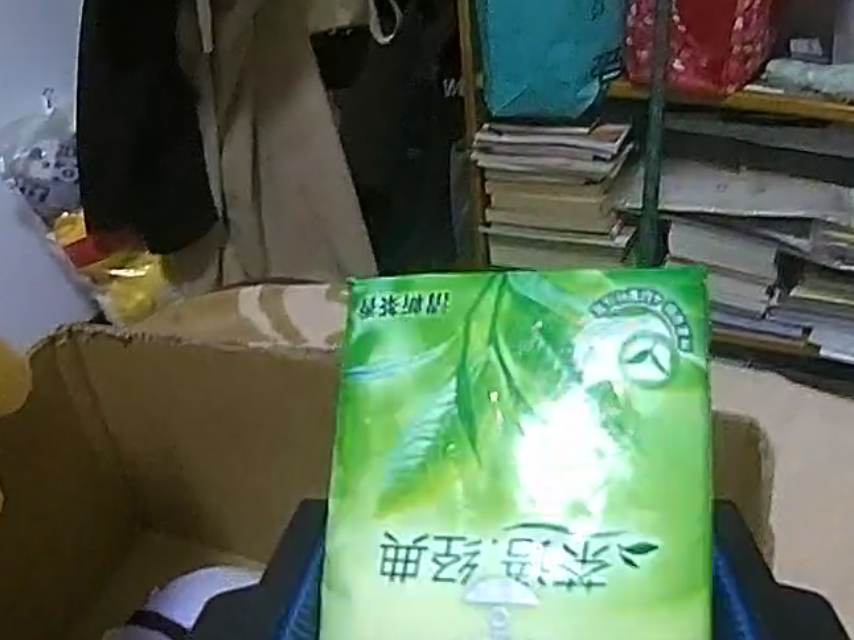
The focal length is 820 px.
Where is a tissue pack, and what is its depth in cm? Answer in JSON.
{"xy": [516, 545], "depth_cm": 9.9}
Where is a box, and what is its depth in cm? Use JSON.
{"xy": [86, 479], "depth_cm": 28.5}
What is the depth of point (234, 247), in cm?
111.3
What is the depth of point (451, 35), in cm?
113.1
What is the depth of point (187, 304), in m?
0.586
